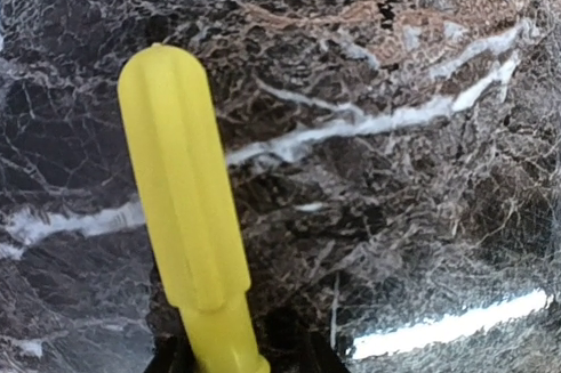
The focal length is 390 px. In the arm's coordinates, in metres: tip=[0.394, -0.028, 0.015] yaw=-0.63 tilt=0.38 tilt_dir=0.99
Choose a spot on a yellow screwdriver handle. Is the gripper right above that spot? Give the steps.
Yellow screwdriver handle: pixel (183, 234)
Going straight down, the gripper lands at: (245, 351)
Offset right in the picture ≈ -0.012 m
Offset up in the picture ≈ 0.037 m
Picture right, in the arm's axes = (cos(yaw), sin(yaw)) = (cos(-0.63), sin(-0.63)) = (0.808, -0.589)
Picture up, in the arm's axes = (-sin(yaw), cos(yaw)) = (0.589, 0.808)
Move = offset right * picture right + offset up * picture up = -0.012 * (0.808, -0.589) + 0.037 * (0.589, 0.808) = (0.012, 0.037) m
New position = tip + move = (0.394, -0.028) + (0.012, 0.037) = (0.406, 0.009) m
Length of the move = sqrt(0.012^2 + 0.037^2) = 0.039 m
Lined up (within 0.02 m)? 0.039 >= 0.02, so no
